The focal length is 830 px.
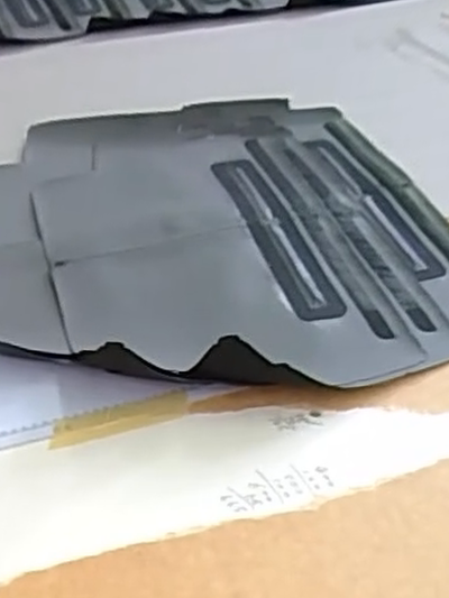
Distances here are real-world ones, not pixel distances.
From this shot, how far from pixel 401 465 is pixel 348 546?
5.4cm

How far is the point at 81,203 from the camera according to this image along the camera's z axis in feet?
1.77

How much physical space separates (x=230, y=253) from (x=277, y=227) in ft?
0.12

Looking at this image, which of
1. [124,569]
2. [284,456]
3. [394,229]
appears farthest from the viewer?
[394,229]

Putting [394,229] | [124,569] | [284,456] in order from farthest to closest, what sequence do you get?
1. [394,229]
2. [284,456]
3. [124,569]

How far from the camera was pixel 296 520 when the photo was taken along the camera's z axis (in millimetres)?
345

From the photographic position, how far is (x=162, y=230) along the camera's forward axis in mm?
507

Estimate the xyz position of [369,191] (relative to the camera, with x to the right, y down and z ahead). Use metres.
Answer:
(0.095, -0.069, 0.550)

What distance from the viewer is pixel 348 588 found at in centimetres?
31.7

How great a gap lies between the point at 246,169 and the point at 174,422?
0.767 ft

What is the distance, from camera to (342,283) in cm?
46.9

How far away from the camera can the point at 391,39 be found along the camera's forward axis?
0.75 metres

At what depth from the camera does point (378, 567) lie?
1.067 feet

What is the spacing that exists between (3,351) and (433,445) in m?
0.22

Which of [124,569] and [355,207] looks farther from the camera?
[355,207]

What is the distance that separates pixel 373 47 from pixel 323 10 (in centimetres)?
11.1

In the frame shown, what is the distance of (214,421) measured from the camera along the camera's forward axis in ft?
1.29

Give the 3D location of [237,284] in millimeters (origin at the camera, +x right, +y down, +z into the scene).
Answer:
(7, -7, 470)

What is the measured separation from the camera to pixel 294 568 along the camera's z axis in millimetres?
324

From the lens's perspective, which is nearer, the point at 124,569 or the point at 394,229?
the point at 124,569

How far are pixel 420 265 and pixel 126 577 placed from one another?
0.26 meters

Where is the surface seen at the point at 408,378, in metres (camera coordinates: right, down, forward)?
(0.092, 0.041, 0.414)
